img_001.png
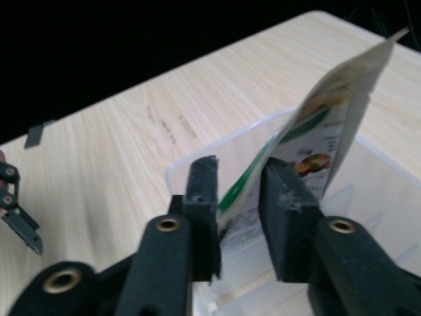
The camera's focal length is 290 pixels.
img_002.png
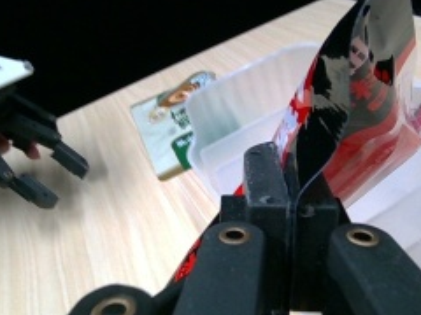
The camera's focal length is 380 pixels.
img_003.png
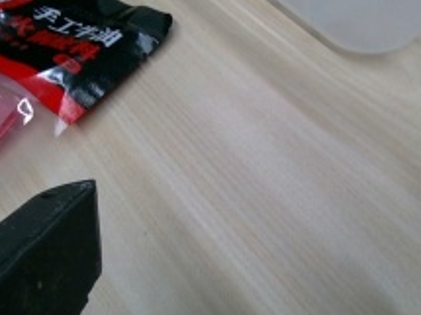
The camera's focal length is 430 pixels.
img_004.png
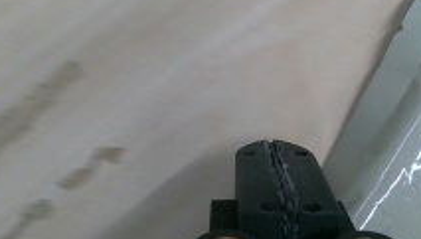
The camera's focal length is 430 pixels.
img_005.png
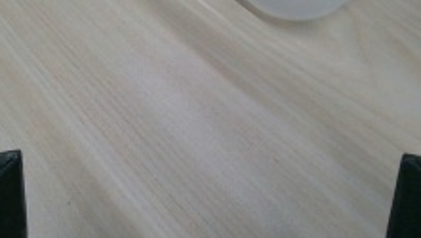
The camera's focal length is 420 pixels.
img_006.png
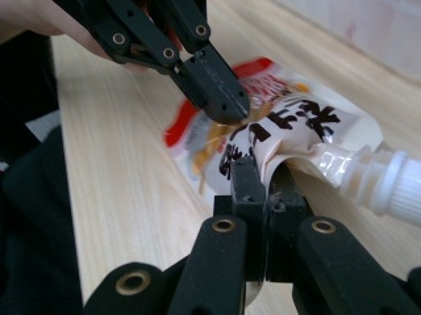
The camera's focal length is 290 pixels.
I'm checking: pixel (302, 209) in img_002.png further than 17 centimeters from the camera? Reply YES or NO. NO.
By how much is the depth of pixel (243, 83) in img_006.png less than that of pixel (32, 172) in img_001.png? 20.3 centimeters.
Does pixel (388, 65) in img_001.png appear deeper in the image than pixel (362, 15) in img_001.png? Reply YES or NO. NO.
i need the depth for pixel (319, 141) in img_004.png 11.8 centimeters.
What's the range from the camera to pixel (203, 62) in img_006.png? 13.9 centimeters.
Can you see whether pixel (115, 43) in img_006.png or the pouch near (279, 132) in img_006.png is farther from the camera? Pixel (115, 43) in img_006.png.
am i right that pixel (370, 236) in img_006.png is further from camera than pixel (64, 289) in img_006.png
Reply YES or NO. NO.
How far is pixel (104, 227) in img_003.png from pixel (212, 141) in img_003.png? 4.8 centimeters.
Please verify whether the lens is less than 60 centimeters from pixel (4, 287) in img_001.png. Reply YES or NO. YES.
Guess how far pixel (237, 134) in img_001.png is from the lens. 21.7 centimeters.
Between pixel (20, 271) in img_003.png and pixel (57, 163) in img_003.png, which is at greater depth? Pixel (57, 163) in img_003.png.
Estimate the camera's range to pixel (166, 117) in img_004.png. 12.1 centimeters.
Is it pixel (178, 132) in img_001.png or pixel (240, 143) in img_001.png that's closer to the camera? Pixel (240, 143) in img_001.png.
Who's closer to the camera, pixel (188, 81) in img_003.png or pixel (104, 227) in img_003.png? Pixel (104, 227) in img_003.png.
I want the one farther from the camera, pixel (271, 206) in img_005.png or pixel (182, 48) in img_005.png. Pixel (182, 48) in img_005.png.
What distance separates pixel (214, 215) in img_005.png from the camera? 12.8 centimeters.
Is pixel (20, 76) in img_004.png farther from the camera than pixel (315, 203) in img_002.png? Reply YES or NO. YES.
